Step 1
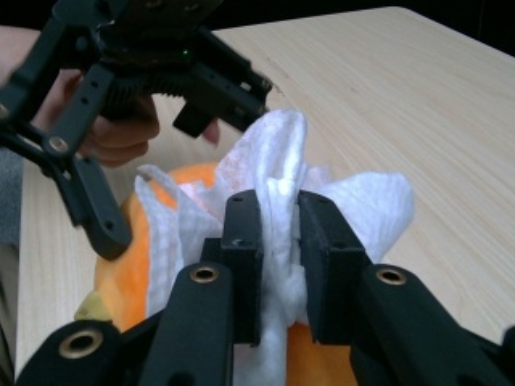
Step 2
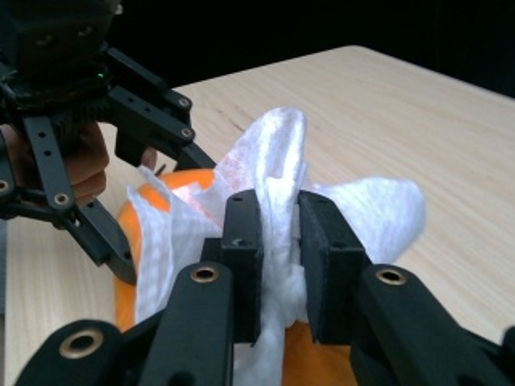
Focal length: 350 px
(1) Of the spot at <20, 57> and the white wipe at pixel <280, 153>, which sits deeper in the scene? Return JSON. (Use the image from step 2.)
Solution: {"value": "spot at <20, 57>"}
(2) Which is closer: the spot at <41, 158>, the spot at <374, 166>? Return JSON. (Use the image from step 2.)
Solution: {"value": "spot at <41, 158>"}
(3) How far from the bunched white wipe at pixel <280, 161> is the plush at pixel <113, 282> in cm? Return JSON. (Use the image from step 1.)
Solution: {"value_cm": 7.0}
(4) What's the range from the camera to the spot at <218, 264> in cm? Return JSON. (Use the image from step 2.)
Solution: {"value_cm": 6.8}
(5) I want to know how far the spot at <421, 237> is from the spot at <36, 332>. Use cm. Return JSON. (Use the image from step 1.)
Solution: {"value_cm": 25.5}
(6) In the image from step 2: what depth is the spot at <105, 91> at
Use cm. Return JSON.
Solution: {"value_cm": 18.5}
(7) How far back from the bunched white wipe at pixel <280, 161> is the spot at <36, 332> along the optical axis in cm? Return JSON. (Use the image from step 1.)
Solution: {"value_cm": 6.7}
